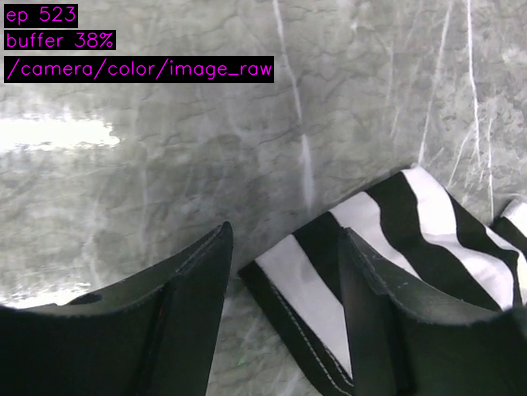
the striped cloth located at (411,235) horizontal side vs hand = Right
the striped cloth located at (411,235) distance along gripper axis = 1.7 cm
